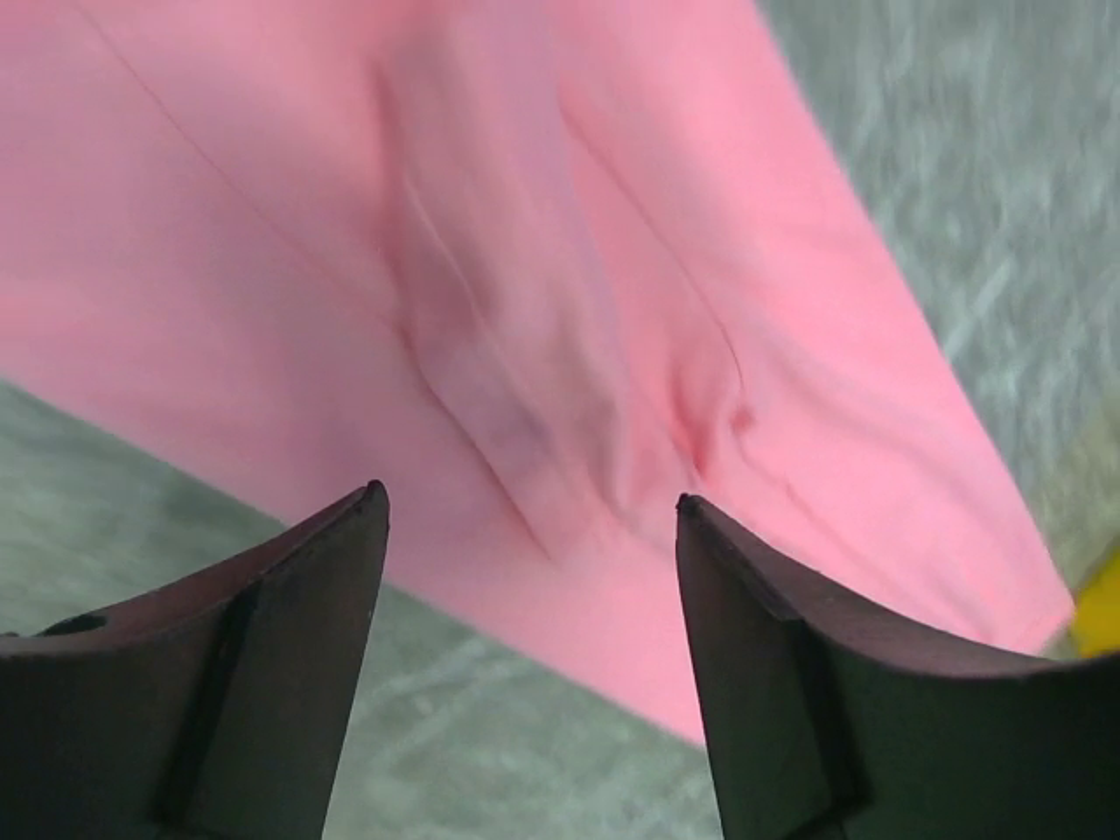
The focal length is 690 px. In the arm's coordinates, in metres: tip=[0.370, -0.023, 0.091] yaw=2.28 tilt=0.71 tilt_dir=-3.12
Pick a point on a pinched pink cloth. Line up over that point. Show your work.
Pinched pink cloth: pixel (538, 263)
Where the gripper would land: (427, 409)
Error right in the picture ≈ 0.036 m
Error up in the picture ≈ 0.042 m
Picture right, in the arm's axes = (cos(yaw), sin(yaw)) = (cos(2.28), sin(2.28)) = (-0.651, 0.759)
Picture up, in the arm's axes = (-sin(yaw), cos(yaw)) = (-0.759, -0.651)
Move = error right · picture right + error up · picture up = 0.036 · (-0.651, 0.759) + 0.042 · (-0.759, -0.651) = (-0.055, 0.000) m
Goal = tip + move = (0.370, -0.023) + (-0.055, 0.000) = (0.315, -0.023) m
Distance to move = √((-0.055)² + 0.000²) = 0.055 m
Lined up already (within 0.02 m)? 0.055 ≥ 0.02, so no
